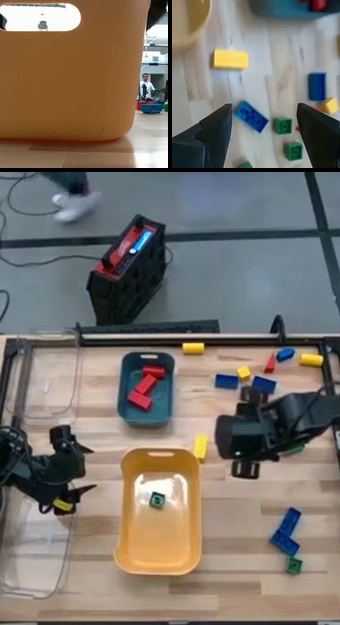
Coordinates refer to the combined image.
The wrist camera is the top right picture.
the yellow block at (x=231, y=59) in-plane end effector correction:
Left: 4 cm / up: 0 cm
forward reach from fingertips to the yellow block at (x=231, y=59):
17 cm
